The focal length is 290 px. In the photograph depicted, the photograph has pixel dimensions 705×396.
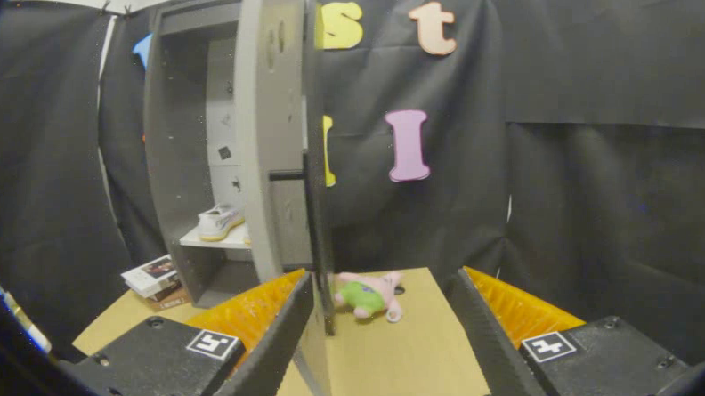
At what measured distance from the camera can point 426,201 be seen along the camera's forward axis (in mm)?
1099

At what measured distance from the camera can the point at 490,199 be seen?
107.6cm

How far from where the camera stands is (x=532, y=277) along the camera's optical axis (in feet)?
3.06

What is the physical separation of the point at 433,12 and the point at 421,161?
2.286 ft

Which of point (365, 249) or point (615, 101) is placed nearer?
point (615, 101)

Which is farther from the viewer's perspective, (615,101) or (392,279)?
(392,279)

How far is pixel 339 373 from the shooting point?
55.7cm

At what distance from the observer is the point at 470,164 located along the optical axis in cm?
105.0

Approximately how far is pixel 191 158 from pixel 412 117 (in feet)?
2.49

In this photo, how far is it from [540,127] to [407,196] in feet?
1.88

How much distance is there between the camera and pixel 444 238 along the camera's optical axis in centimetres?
114.3

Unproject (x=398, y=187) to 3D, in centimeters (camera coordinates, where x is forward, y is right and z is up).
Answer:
(108.3, 17.1, 4.5)

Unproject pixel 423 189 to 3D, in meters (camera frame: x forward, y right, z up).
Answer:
(1.086, 0.268, 0.033)

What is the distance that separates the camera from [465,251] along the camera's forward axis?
1.16 meters

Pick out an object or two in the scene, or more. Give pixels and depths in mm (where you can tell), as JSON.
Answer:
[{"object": "small white square tag", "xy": [214, 344], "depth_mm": 79}, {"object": "blocky black mount", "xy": [159, 372]}]

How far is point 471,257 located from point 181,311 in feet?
3.74

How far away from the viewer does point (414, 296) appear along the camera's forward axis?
34.52 inches

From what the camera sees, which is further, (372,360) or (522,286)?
(522,286)
